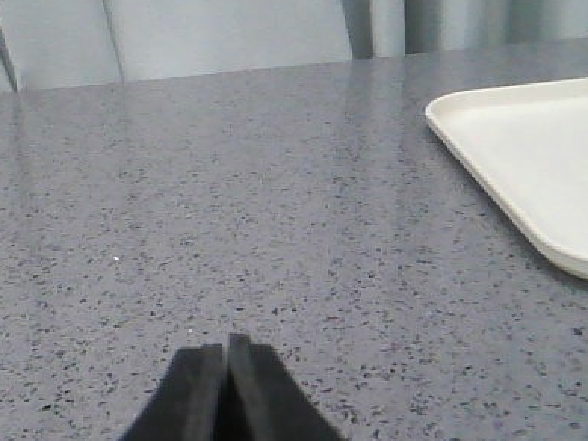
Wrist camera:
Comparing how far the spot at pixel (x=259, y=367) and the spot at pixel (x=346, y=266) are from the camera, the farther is the spot at pixel (x=346, y=266).
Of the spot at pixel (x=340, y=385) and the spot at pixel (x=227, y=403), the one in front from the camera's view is the spot at pixel (x=227, y=403).
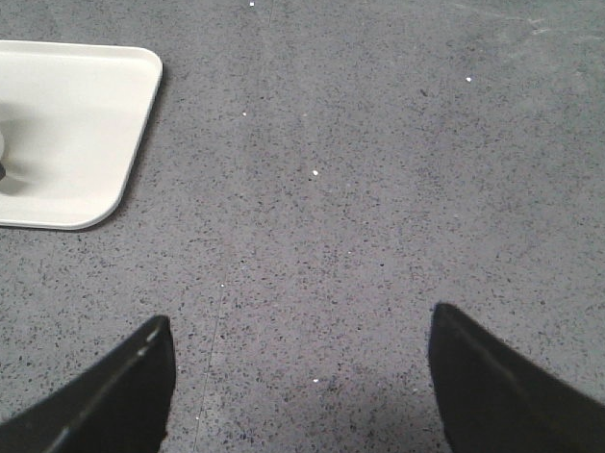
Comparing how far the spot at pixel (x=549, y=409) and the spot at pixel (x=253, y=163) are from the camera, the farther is the spot at pixel (x=253, y=163).
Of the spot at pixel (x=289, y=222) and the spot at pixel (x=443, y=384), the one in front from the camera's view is the spot at pixel (x=443, y=384).
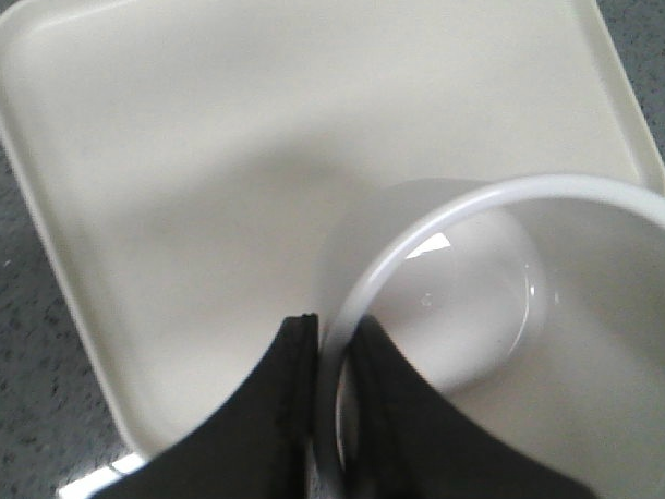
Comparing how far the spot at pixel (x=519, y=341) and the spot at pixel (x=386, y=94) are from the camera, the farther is the spot at pixel (x=386, y=94).
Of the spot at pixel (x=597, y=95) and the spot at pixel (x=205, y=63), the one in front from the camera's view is the spot at pixel (x=205, y=63).
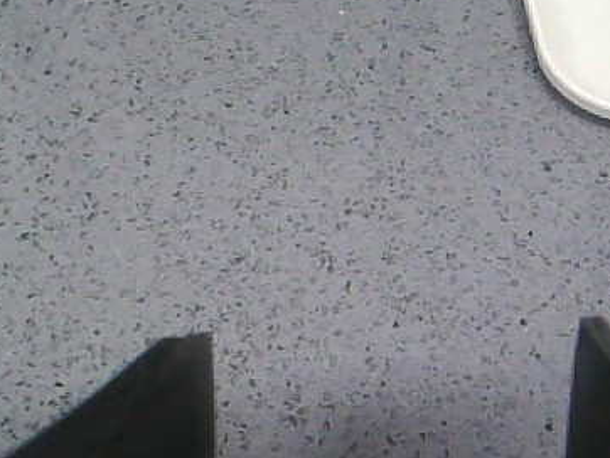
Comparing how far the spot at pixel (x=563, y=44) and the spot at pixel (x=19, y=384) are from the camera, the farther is the spot at pixel (x=563, y=44).
